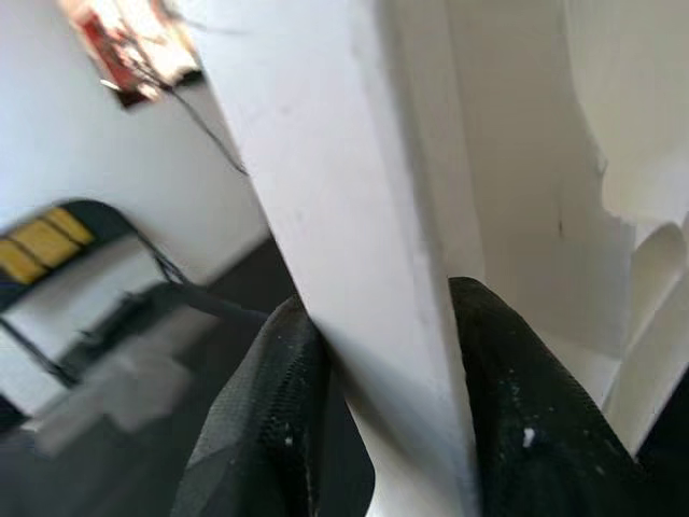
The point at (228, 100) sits sixty-three millimetres from the camera.
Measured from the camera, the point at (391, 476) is ninety millimetres away.
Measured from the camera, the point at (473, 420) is sixty-four millimetres away.
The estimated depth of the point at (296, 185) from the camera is sixty-one millimetres.
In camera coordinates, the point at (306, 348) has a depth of seventy millimetres.
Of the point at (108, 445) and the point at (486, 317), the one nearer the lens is the point at (486, 317).
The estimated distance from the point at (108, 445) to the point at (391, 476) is three hundred sixty-five millimetres.
